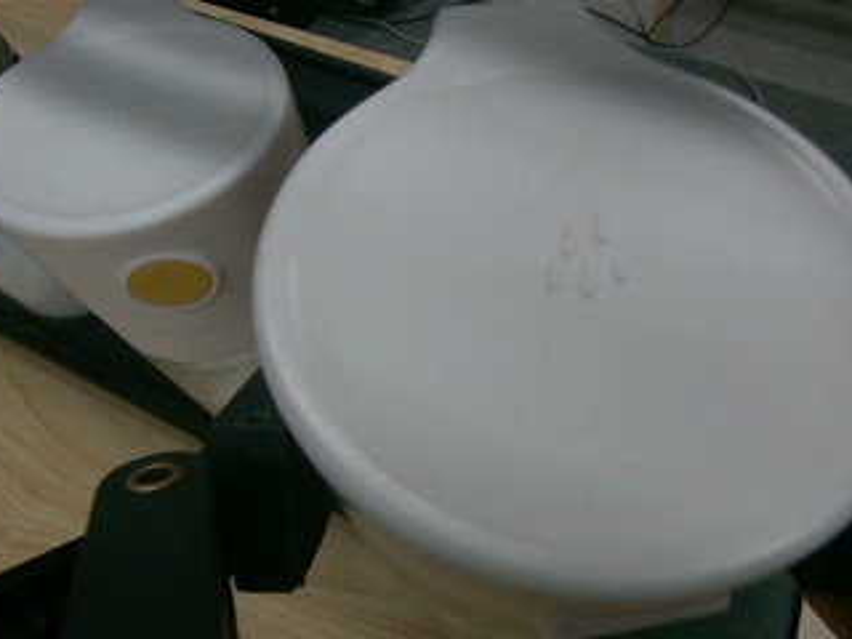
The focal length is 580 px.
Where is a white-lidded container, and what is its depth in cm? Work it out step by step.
Position in the image: (131, 145)
Edge pixels: (65, 283), (270, 52)
Apparent size = sqrt((270 - 65)^2 + (283 - 52)^2) = 309 px
Real size: about 5.9 cm
Depth = focal length * real size / apparent size = 580 * 5.9 / 309 = 11.1 cm
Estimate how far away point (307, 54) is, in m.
0.318
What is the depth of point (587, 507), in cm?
5.8
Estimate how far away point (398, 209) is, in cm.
7.6
